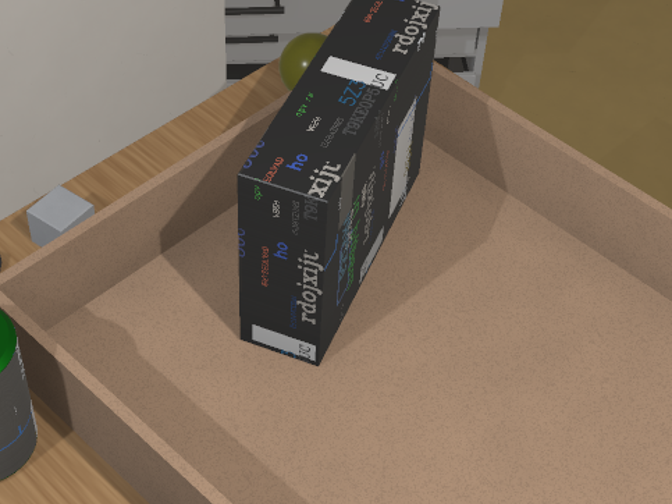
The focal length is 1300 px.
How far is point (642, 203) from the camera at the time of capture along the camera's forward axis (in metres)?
0.947

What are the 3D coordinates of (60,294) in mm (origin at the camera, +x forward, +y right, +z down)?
(920, -196, 30)

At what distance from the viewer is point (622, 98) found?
248.0 centimetres

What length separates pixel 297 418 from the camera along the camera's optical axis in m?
0.890

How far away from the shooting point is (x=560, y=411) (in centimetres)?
90.4

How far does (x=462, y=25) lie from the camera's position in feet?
6.802

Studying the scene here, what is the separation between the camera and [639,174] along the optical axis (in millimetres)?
2339

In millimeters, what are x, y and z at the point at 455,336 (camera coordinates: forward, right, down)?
(946, 86, 61)

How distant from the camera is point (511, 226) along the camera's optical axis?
1.023 meters

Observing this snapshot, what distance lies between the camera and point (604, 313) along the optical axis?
3.170 ft

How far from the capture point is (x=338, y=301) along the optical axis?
91.7cm

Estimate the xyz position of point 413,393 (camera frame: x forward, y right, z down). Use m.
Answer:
(0.909, 0.054, 0.099)
